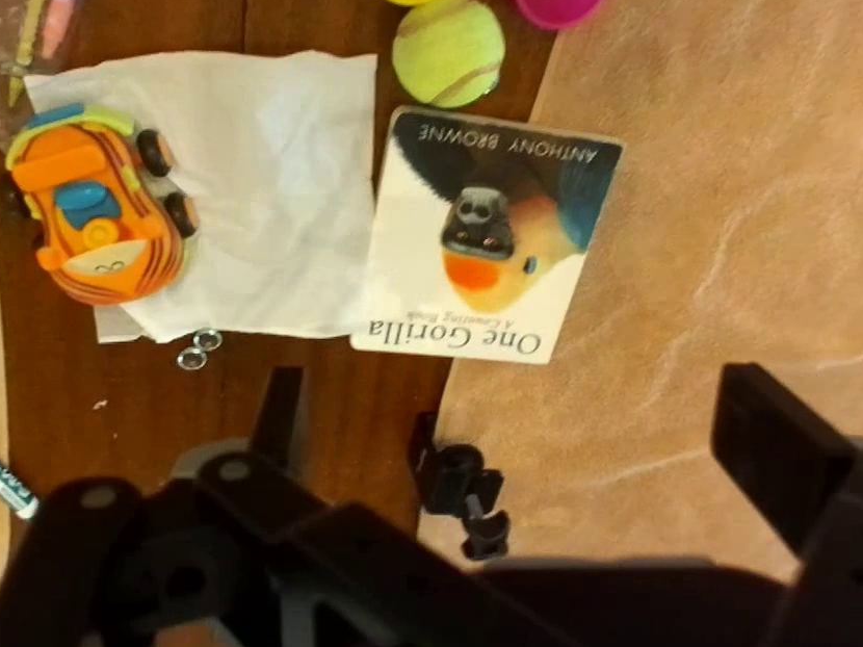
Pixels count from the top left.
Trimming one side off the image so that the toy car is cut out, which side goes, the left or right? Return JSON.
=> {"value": "left"}
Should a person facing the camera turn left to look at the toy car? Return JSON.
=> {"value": "no"}
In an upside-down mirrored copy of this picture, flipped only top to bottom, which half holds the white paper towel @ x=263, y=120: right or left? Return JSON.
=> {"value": "left"}
